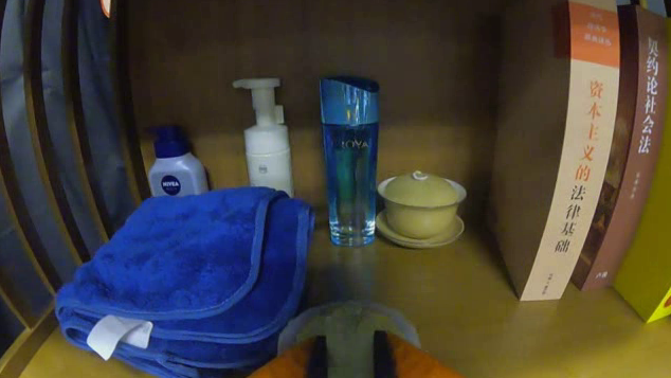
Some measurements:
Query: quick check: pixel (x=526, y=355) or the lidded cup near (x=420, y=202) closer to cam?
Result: pixel (x=526, y=355)
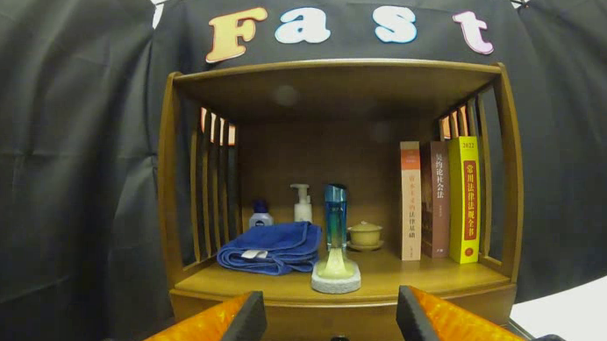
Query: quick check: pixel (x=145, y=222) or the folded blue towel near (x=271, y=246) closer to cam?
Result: the folded blue towel near (x=271, y=246)
